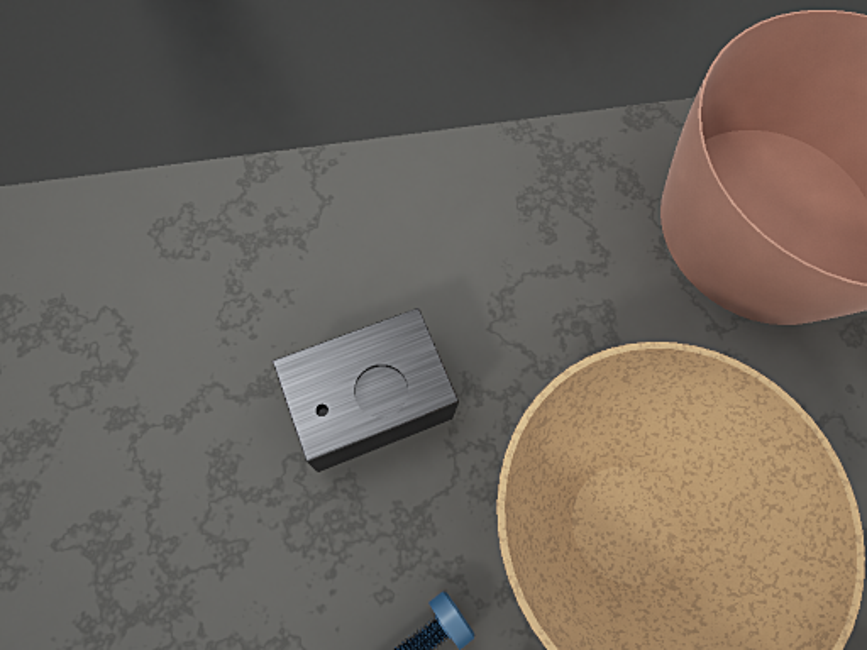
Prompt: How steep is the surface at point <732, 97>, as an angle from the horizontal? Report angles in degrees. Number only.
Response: 79

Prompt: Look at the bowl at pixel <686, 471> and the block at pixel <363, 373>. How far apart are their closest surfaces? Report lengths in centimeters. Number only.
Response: 3.1

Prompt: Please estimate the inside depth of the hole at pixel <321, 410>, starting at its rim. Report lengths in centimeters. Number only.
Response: 0.9

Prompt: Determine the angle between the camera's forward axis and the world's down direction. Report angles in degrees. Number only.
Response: 20

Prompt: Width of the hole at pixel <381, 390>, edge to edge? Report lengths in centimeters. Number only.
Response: 2.4

